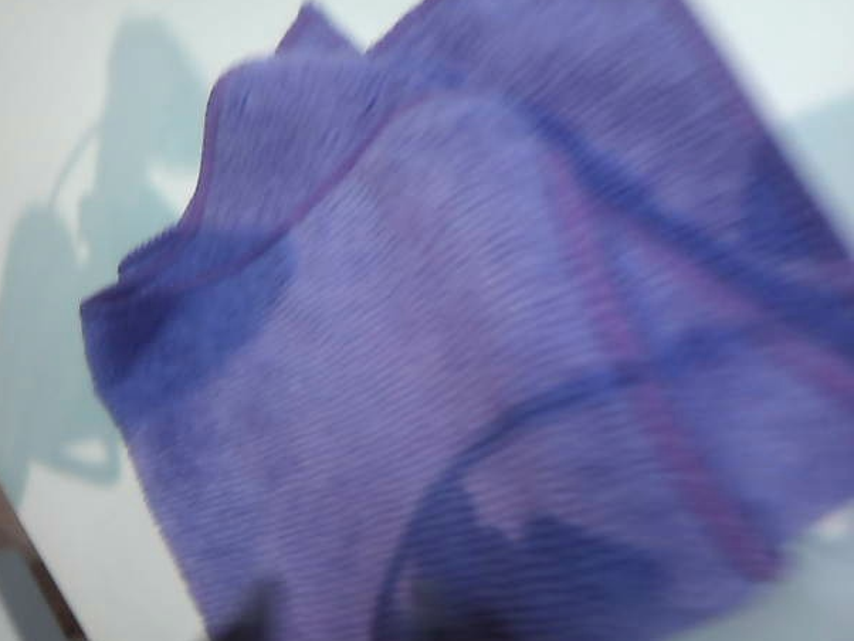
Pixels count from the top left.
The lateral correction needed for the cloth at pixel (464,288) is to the right.
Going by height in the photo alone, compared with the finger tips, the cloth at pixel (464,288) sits higher.
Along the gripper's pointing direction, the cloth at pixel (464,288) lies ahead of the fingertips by 7 cm.
